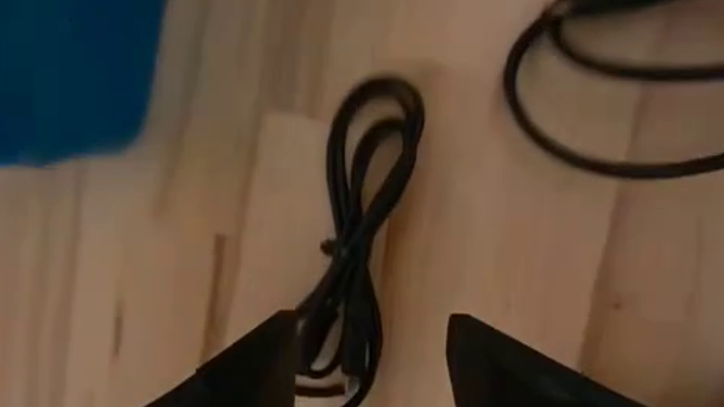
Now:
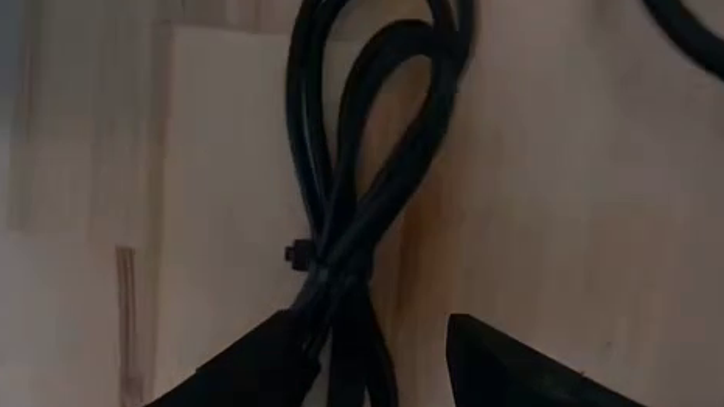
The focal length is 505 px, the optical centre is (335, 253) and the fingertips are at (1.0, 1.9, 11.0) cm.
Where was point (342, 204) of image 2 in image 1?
[354, 216]
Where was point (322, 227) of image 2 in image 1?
[343, 227]
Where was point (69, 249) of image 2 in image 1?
[186, 235]
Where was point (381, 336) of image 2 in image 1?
[374, 296]
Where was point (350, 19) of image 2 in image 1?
[360, 116]
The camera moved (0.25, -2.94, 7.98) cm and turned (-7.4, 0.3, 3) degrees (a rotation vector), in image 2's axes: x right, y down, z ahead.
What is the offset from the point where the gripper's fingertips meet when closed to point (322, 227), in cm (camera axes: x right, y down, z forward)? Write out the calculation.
Match in image 1: (343, 227)
Lens distortion: small
Without the rotation = (343, 227) rotated by (7.4, -0.3, -3) degrees = (337, 161)
Shift in y = 161 - 227 = -66 px
Pixels from centre = 161 - 253 = -92 px
Depth = (focal length × move down - pixels from centre × move ahead) / shift = (505 × (-2.94) - (-92) × 7.98) / (-66) = (-1484.7 - (-734.16)) / (-66) = -750.54 / (-66) = 11.4 cm
Right of the camera = (x - centre x) × depth / focal length = (322 - 335) × 11.4 / 505 = -0.3 cm
Down from the camera = (y - centre y) × depth / focal length = (227 - 253) × 11.4 / 505 = -0.6 cm
Offset = (right, down, depth) - fingertips = (-0.3, -0.6, 11.4) - (1.0, 1.9, 11.0) = (-1.3, -2.5, 0.4) cm
Would the fingertips close on that exact spot? no
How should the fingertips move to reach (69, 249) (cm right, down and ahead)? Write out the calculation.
Match in image 1: (186, 235)
Lens distortion: small
Without the rotation = (186, 235) rotated by (7.4, -0.3, -3) degrees = (179, 177)
Shift in x = 179 - 69 = 110 px
Pixels from centre = 179 - 335 = -156 px
Depth = (focal length × move right - pixels from centre × move ahead) / shift = (505 × 0.25 - (-156) × 7.98) / 110 = (126.25 - (-1244.88)) / 110 = 1371.13 / 110 = 12.5 cm
Right of the camera = (x - centre x) × depth / focal length = (69 - 335) × 12.5 / 505 = -6.6 cm
Down from the camera = (y - centre y) × depth / focal length = (249 - 253) × 12.5 / 505 = -0.1 cm
Offset = (right, down, depth) - fingertips = (-6.6, -0.1, 12.5) - (1.0, 1.9, 11.0) = (-7.6, -2.0, 1.5) cm
Would the fingertips close on that exact spot? no
